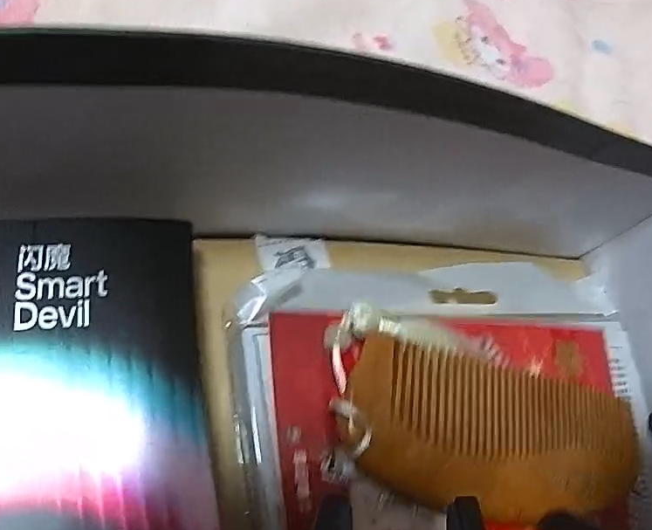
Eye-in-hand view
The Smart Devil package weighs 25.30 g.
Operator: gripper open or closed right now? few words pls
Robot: Open, tips apart
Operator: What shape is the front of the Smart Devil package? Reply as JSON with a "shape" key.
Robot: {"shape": "rectangle"}
Operator: I want to know how far the surface at (x=228, y=298) is from the camera. Measure in meters. Just the number.
Robot: 0.172
Operator: Tell me the distance from the viewpoint to the open black cardboard box at pixel (x=258, y=69). Measure in meters. Just the number.
Robot: 0.114
Operator: distance from camera to the wooden comb at pixel (x=503, y=436), in meters? Just the number.
Robot: 0.145
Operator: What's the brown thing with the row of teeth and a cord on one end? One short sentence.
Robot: It's a wooden comb.
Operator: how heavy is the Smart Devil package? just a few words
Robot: 25.30 g
